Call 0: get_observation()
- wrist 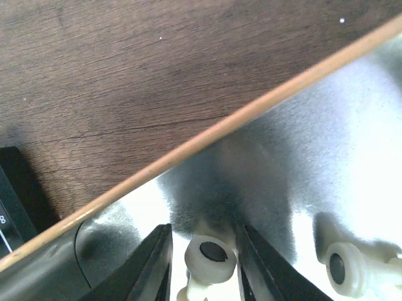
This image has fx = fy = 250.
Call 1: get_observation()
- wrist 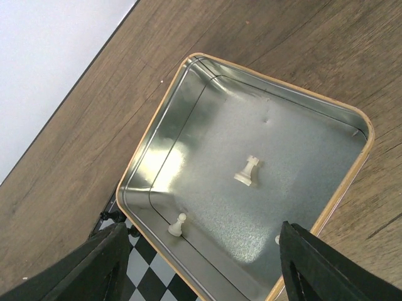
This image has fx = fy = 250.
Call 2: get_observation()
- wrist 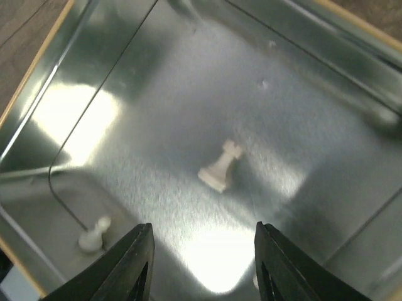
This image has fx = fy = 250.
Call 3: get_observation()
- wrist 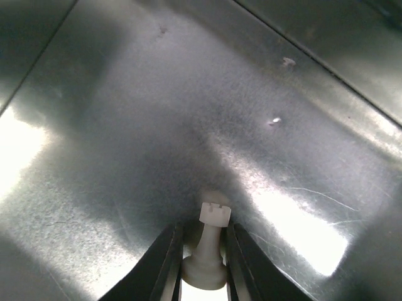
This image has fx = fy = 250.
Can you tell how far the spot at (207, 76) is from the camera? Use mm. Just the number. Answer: 96
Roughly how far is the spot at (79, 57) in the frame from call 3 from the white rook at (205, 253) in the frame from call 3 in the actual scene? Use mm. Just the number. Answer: 90
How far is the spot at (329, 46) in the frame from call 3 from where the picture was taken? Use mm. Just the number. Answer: 90
